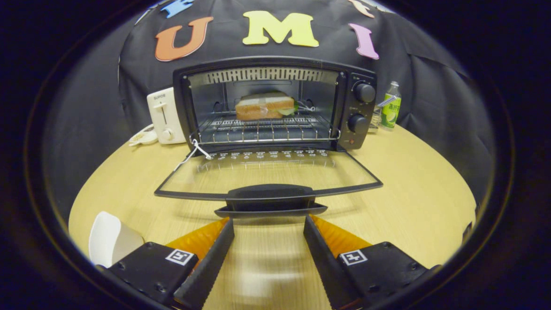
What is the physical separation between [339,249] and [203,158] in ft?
0.992

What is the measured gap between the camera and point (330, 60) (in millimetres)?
563

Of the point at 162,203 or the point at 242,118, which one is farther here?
the point at 242,118

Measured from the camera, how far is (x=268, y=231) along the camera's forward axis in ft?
0.485

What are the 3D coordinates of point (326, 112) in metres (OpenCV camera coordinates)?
(0.103, -0.098, 0.283)

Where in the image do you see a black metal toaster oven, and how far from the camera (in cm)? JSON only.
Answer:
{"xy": [273, 62], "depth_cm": 18.5}

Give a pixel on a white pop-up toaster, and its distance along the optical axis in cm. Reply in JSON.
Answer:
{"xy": [165, 115], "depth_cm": 27.9}

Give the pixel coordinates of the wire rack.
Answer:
(262, 128)

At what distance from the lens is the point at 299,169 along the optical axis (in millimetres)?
266

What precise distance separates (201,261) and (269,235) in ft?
0.312

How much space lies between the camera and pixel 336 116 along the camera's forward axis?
0.817ft

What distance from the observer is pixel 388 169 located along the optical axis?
0.853 ft

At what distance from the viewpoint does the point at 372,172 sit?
0.835ft

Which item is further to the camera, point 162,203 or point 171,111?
point 171,111

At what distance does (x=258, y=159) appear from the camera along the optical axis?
294 millimetres

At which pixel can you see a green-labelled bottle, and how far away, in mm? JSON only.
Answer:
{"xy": [391, 106], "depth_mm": 369}

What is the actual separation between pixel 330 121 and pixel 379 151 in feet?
0.591

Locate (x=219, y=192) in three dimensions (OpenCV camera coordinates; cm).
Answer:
(-8.2, 6.3, 20.5)

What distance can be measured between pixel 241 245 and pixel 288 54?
762 mm

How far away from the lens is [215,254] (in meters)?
0.077

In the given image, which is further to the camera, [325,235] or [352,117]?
[352,117]

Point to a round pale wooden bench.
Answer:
(412, 195)
